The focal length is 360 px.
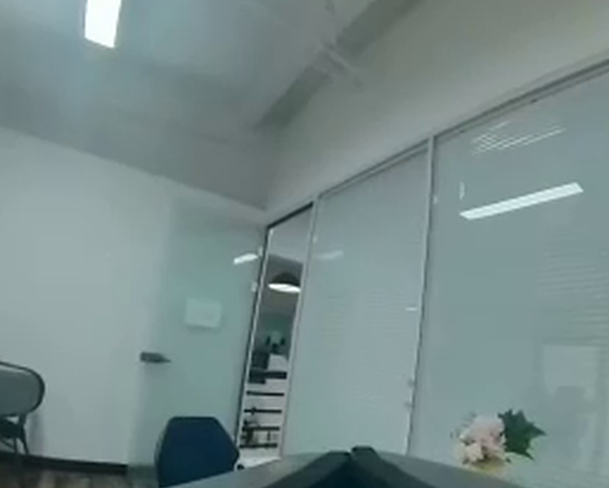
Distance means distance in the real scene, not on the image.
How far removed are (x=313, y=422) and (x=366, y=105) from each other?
2.090 metres

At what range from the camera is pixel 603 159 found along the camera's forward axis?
0.941m

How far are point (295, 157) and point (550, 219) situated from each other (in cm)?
245.2

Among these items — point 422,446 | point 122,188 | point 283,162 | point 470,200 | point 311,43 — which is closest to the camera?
point 422,446

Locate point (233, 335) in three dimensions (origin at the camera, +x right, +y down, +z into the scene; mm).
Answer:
(-638, 798, 3098)

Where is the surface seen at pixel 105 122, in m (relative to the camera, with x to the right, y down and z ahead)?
(-1.725, -1.060, 2.899)

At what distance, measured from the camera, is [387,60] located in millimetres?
2326

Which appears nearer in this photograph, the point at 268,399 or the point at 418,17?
the point at 418,17

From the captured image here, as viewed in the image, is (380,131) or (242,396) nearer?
(380,131)

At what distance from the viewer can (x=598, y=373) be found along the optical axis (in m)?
0.787

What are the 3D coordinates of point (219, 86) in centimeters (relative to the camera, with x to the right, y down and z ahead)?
(-78.4, -142.0, 312.7)

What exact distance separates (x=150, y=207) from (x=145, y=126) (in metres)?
0.737

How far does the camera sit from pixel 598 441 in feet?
2.356

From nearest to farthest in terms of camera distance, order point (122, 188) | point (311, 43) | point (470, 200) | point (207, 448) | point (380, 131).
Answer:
point (470, 200), point (207, 448), point (380, 131), point (311, 43), point (122, 188)

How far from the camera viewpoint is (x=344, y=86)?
9.148ft

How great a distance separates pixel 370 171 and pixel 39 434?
3.112 m

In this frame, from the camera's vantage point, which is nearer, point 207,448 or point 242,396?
point 207,448

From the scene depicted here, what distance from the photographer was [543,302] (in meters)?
1.009

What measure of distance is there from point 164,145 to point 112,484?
9.352ft

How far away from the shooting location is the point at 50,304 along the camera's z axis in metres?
2.505

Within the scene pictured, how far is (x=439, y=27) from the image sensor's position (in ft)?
6.304

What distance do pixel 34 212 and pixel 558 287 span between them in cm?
338.1

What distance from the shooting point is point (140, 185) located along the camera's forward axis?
2.972 meters
